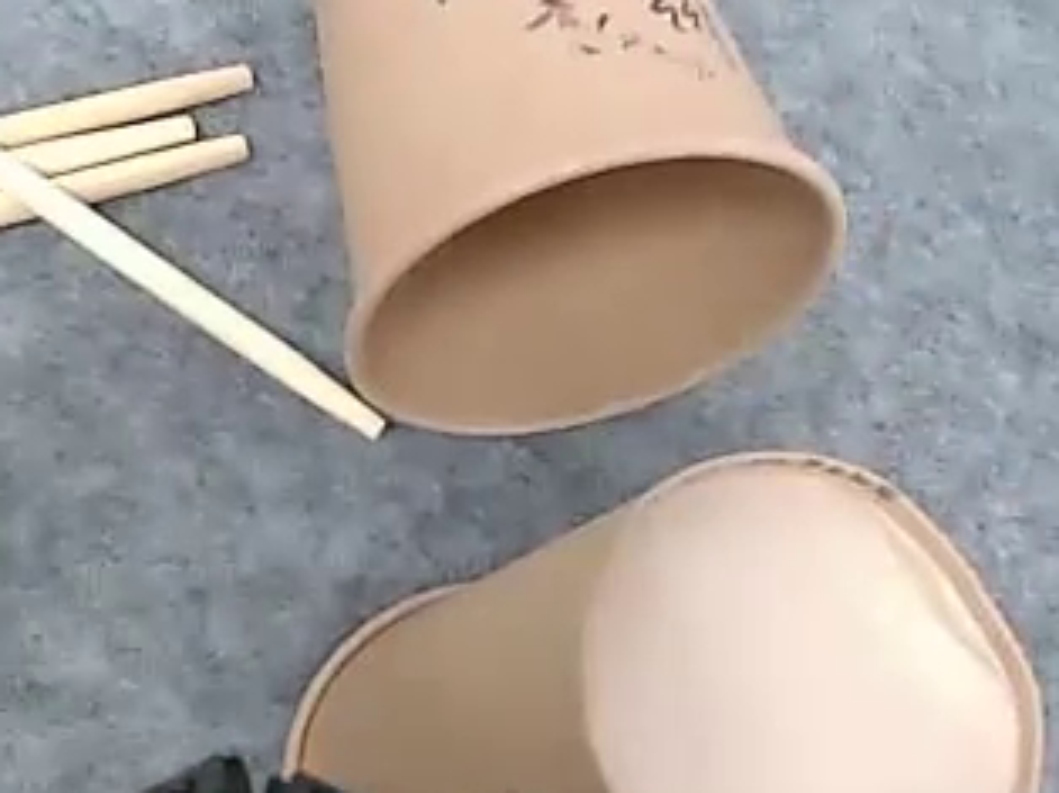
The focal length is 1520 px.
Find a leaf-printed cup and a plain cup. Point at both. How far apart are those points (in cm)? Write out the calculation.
Leaf-printed cup: at (564, 96), depth: about 20.0 cm
Plain cup: at (716, 774), depth: about 15.2 cm
Offset across the image: about 8.3 cm
Depth offset = 20.0 - 15.2 = 4.8 cm
Total distance = sqrt(offset across the image^2 + depth offset^2) = sqrt(8.3^2 + 4.8^2) = 9.6 cm
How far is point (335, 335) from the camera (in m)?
0.255
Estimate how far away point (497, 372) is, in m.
0.254
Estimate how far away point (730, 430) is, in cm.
26.7
